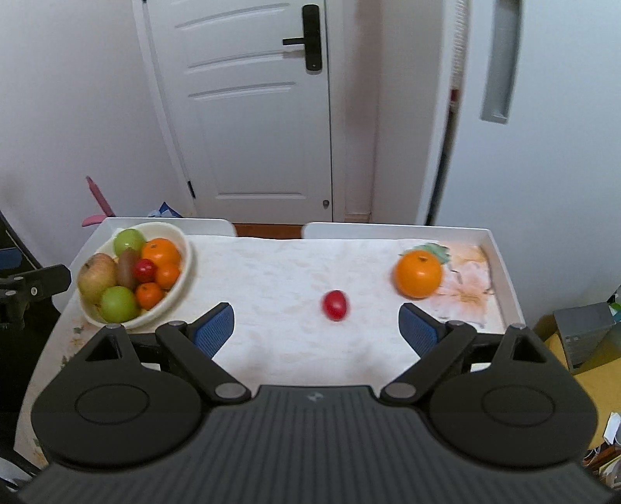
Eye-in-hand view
Which side edge, left or right, could the bowl at <151, 230> reach with the shorter sideways trip? left
Trimming one side off the image so that the large round orange at <417, 275> stays in, which side goes, the right or left? left
Suppose this photo were printed on window glass so it reads correctly from indoors. Seen from indoors, is the large round orange at <417, 275> to the right or left of the small orange at <150, 294>? right
